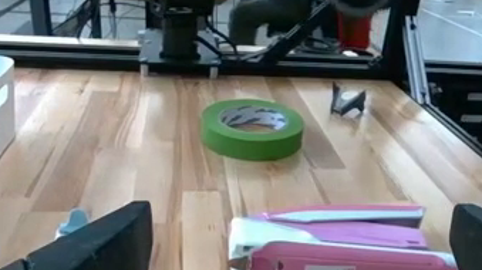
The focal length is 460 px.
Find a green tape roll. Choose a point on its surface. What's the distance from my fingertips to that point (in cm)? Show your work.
Where the fingertips would meet: pixel (309, 233), depth ≈ 11.0 cm
Green tape roll: pixel (232, 118), depth ≈ 55.7 cm
Forward = object depth − fingertip depth = 55.7 − 11.0 = 44.7 cm
Right of the fingertips ≈ -5.1 cm
Down from the fingertips ≈ -6.1 cm
Straight-line distance = √(forward² + right² + down²) = √(44.7² + (-5.1)² + (-6.1)²) = 45.4 cm
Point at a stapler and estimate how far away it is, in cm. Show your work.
Pixel: (334, 246)
Opposite edges: (229, 240), (426, 247)
Size in pixels = √((426 − 229)² + (247 − 240)²) = 197 px
Real size ≈ 15.1 cm
Depth = focal length × real size ÷ size in pixels = 460 × 15.1 ÷ 197 = 35.3 cm
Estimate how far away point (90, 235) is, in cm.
8.3
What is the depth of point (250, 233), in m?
0.33
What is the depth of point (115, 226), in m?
0.09
